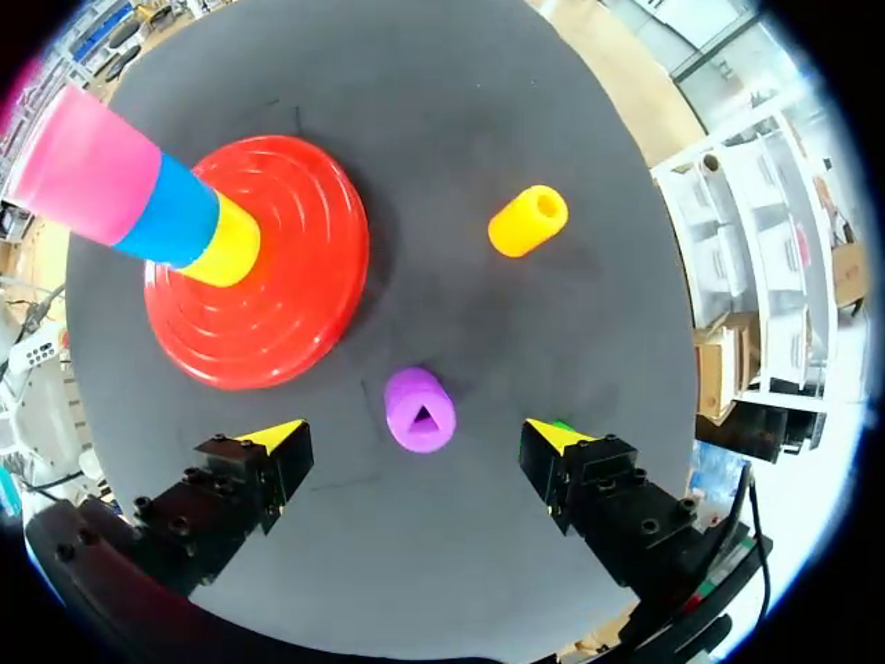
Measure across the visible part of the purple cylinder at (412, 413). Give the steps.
True size ~ 3.0 cm
Edges: (389, 425), (447, 396)
Size in pixels = sqrt((447 - 389)**2 + (425 - 396)**2) = 65 px
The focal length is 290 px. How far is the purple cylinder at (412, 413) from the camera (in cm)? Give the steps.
Depth = focal length * true size / size in pixels = 290 * 3.0 / 65 = 13.4 cm
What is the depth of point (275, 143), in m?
0.146
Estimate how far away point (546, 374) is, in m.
0.189
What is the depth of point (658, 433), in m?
0.202
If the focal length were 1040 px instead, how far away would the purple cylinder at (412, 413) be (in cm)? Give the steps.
Depth = focal length * true size / size in pixels = 1040 * 3.0 / 65 = 48.0 cm
